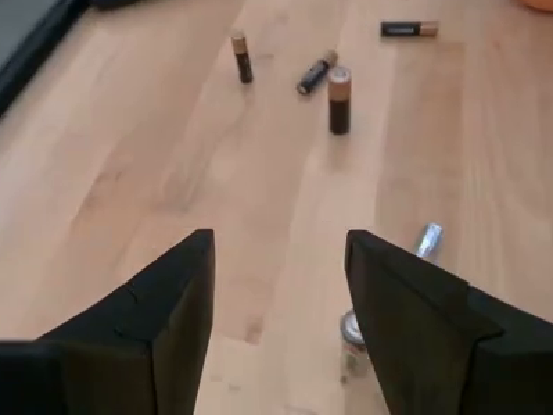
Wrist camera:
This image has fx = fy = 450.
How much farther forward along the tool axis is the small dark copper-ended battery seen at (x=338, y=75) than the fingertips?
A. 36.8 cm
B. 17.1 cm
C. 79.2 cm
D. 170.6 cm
B. 17.1 cm

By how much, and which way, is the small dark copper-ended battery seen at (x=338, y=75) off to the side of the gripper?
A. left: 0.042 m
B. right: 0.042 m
B. right: 0.042 m

